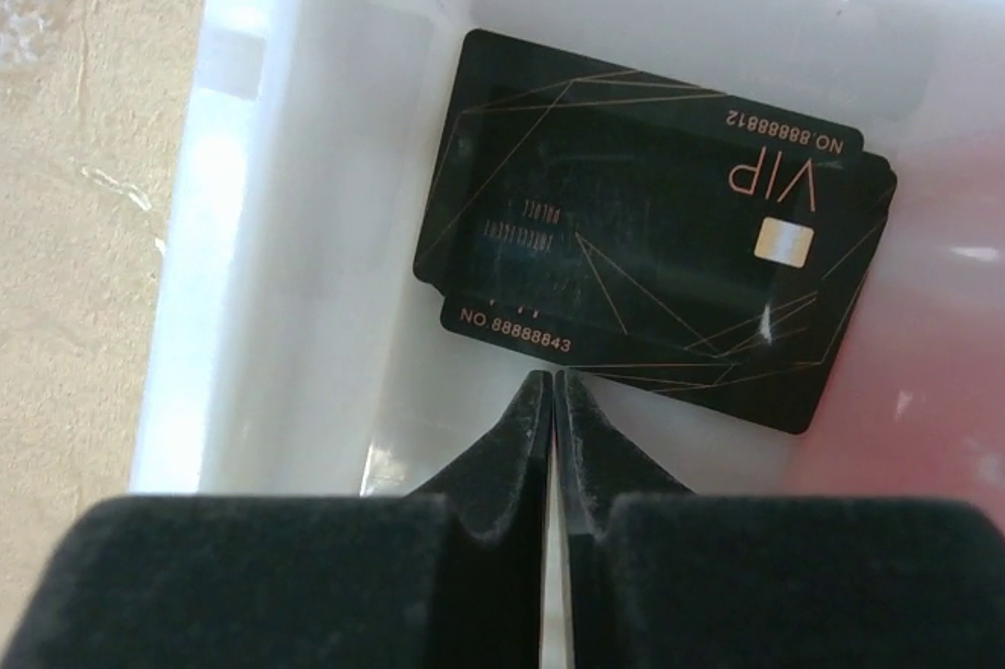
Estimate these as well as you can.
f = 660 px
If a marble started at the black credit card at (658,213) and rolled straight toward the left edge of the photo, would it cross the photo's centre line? yes
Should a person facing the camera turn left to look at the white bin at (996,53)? yes
